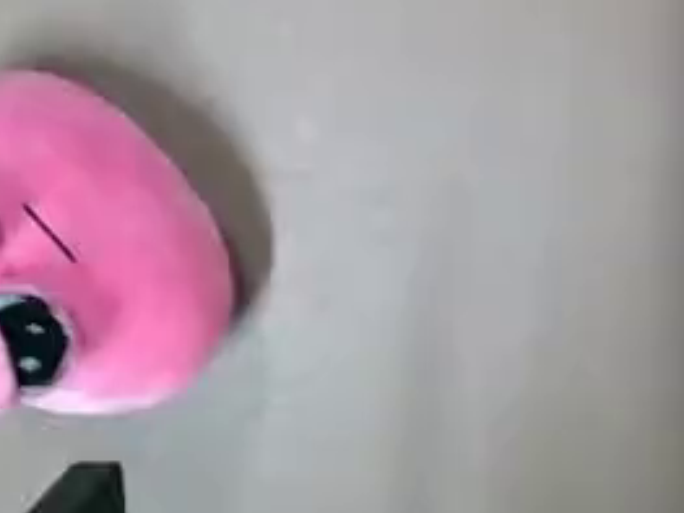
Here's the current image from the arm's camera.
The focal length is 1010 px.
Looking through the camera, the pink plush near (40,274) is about 488 mm away.
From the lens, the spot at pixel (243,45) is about 587 mm away.
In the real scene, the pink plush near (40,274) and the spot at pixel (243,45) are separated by 182 mm, point to point.
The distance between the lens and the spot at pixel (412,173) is 587 mm.
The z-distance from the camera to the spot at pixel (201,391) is 646 mm.
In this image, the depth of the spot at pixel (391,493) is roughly 640 mm.
